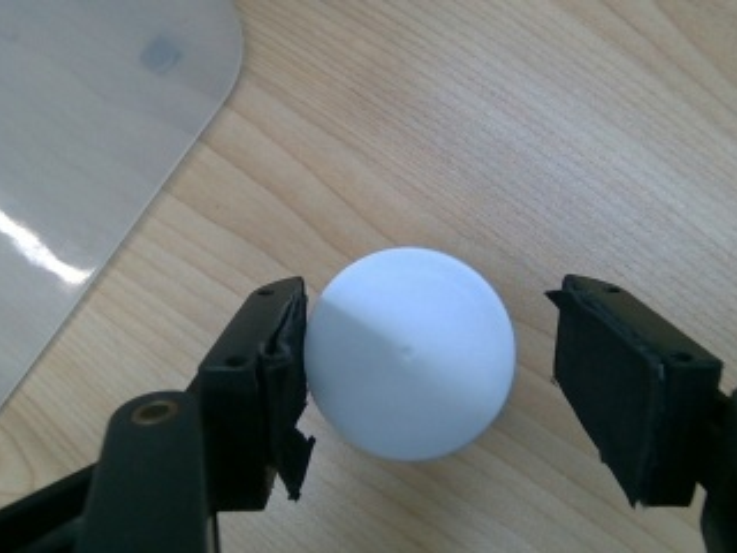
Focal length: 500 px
Question: Looking at the white ball, how wide is it (centimetres)? Round it. Write numbers in words.
Answer: four centimetres

